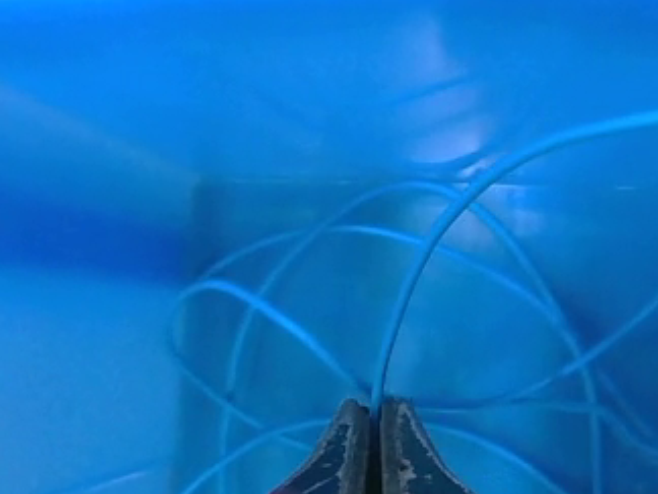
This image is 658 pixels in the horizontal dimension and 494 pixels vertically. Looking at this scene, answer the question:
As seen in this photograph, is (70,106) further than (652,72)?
Yes

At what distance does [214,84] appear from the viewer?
5.23 inches

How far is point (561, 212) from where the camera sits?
0.18 metres

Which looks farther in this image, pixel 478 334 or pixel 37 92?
pixel 478 334

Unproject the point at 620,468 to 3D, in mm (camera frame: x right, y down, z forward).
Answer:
(68, 52, 178)

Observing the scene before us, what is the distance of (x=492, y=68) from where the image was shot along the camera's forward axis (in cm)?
11.5

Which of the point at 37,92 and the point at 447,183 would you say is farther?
the point at 447,183

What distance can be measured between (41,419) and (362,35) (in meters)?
0.10

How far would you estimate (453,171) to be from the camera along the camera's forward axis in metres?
0.18

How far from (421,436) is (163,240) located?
0.10 metres

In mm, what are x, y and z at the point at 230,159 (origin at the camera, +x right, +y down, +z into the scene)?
(-22, -20, 185)

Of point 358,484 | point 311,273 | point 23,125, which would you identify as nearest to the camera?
point 358,484

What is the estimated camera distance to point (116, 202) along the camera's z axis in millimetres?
179

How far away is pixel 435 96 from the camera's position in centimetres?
13.1

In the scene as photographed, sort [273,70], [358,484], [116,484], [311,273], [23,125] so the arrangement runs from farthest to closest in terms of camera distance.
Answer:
[311,273] → [116,484] → [23,125] → [273,70] → [358,484]

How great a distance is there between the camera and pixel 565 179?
0.588ft

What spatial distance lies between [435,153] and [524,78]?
0.05 meters

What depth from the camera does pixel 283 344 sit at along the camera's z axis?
203 mm

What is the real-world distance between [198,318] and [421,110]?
3.66 inches

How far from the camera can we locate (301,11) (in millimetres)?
102

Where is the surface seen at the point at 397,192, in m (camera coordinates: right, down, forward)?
(0.017, -0.013, 0.194)

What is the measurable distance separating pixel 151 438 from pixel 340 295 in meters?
0.06
